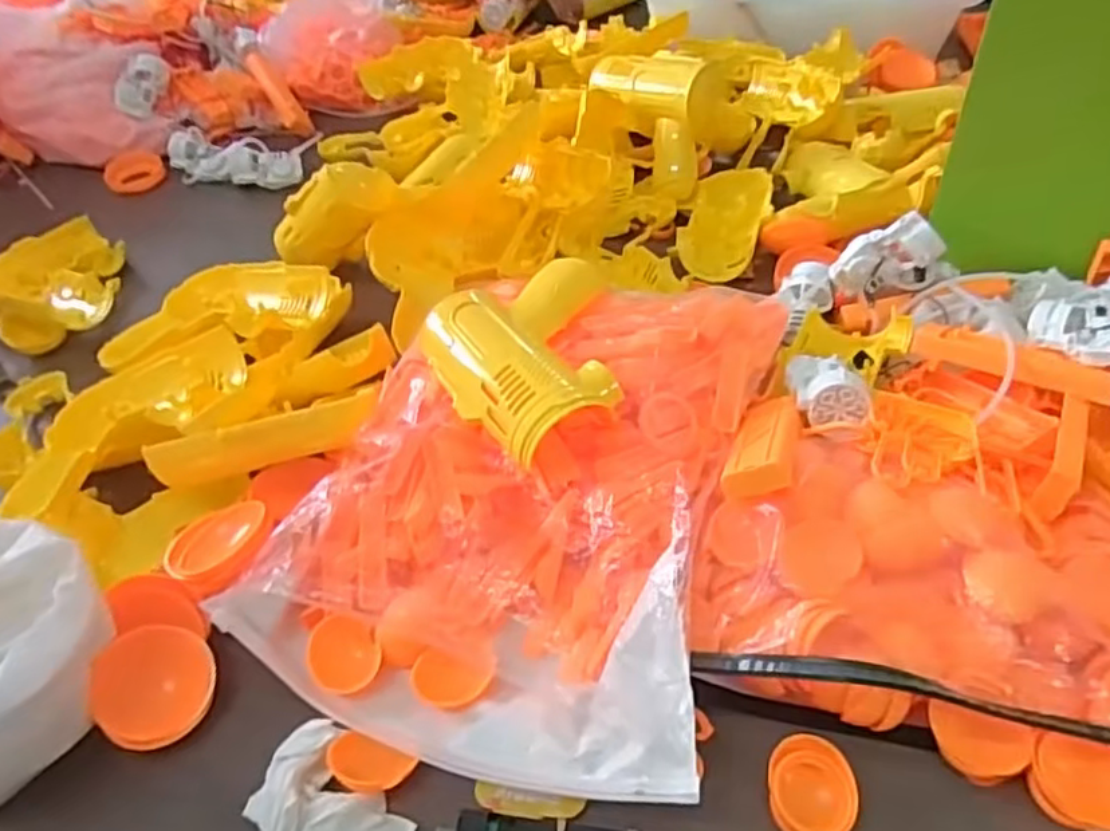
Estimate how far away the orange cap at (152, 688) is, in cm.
40.1
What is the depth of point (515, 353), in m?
0.450
